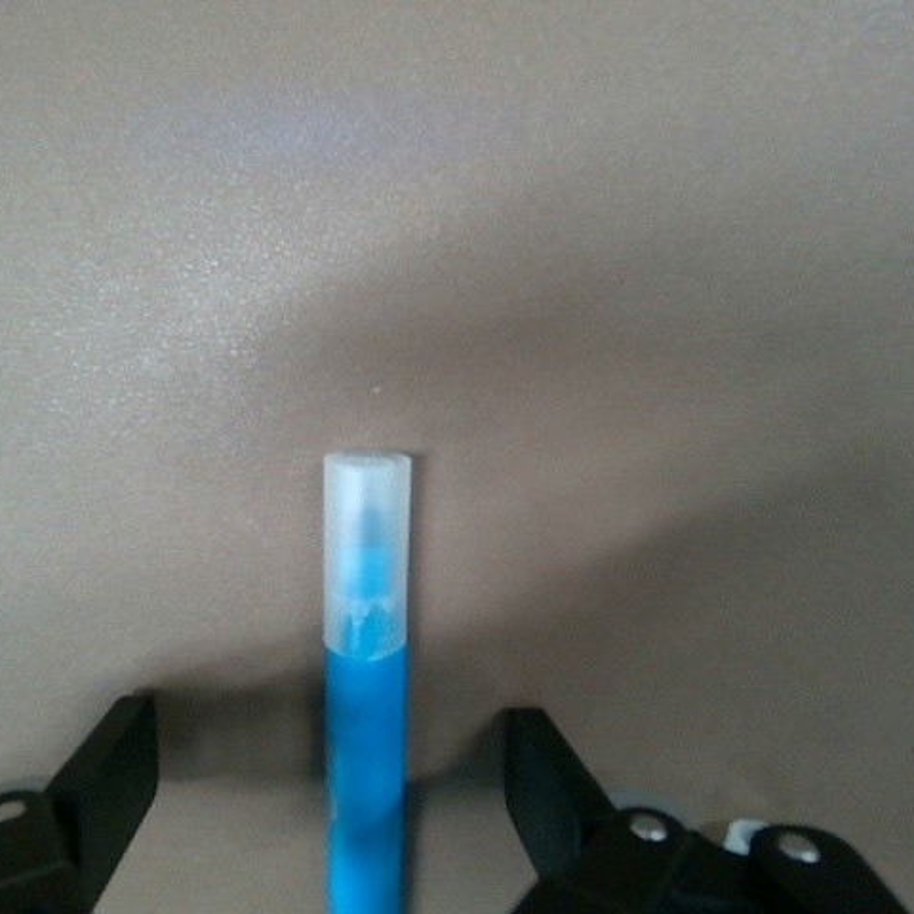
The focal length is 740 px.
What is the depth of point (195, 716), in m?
0.149
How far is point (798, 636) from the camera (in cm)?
13.6
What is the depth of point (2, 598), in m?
0.148
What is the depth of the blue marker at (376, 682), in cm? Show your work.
True span ≈ 1.5 cm
Edge pixels: (324, 682), (406, 682)
Apparent span = 406 − 324 = 82 px
Distance = focal length × true span / apparent span = 740 × 1.5 / 82 = 13.5 cm
